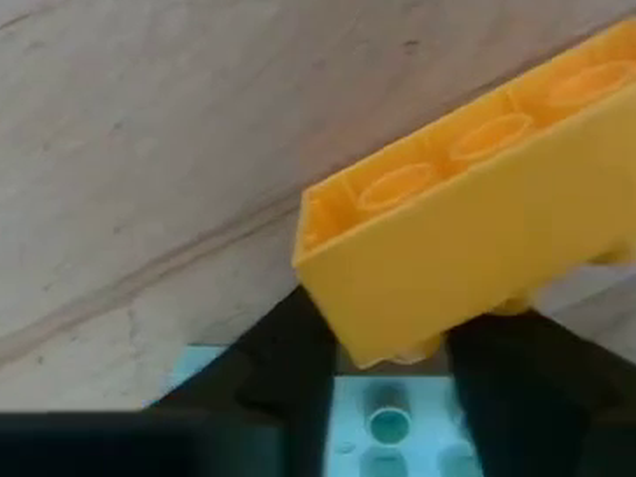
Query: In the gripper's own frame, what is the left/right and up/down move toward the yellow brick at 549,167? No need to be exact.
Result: 2 cm to the right and 3 cm up
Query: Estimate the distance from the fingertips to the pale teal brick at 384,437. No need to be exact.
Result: 3 cm
